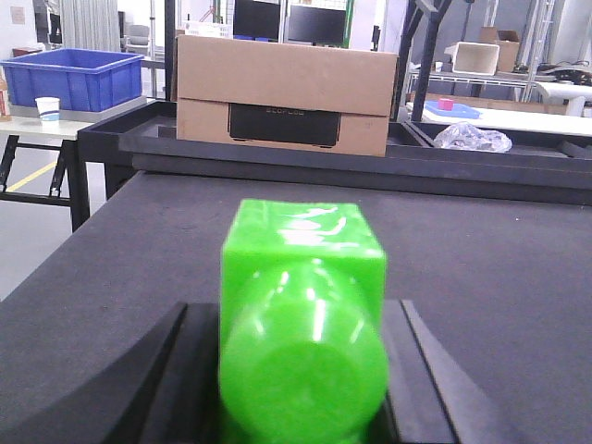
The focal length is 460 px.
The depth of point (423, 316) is 56.6 centimeters.
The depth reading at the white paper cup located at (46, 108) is 137.3 centimeters.
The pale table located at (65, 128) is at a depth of 137.8 centimeters.
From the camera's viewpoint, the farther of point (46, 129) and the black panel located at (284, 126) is point (46, 129).
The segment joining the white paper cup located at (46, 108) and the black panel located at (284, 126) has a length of 82.4 centimeters.
